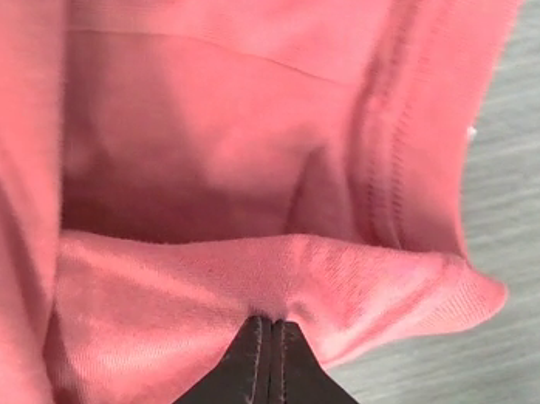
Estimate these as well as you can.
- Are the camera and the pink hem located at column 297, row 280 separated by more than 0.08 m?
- yes
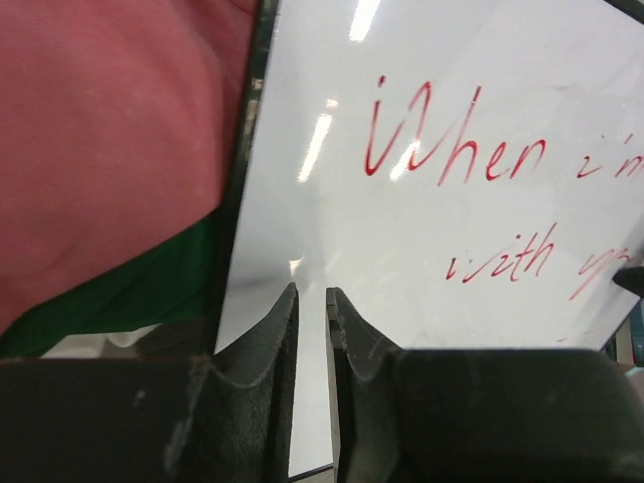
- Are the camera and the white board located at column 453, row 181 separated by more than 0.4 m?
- no
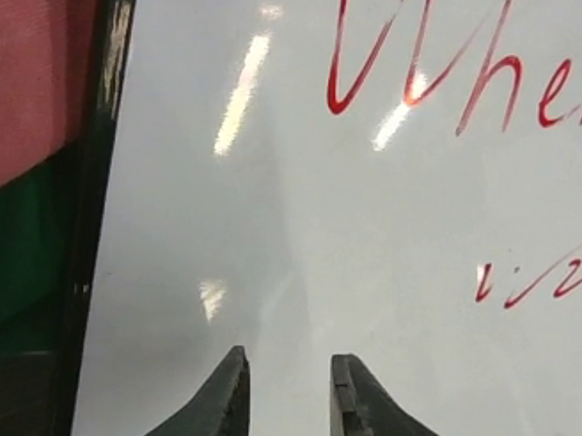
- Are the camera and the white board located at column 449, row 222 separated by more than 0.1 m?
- yes
